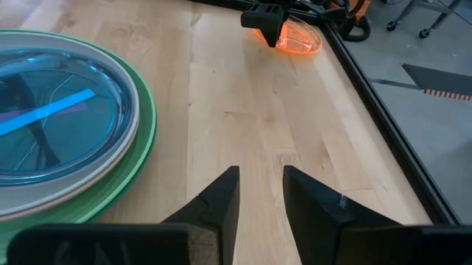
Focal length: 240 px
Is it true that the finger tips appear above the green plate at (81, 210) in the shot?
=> yes
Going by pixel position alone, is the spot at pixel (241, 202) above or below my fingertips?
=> below
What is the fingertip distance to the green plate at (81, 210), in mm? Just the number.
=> 141
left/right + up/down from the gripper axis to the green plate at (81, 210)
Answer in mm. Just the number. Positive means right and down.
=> [-122, 55]
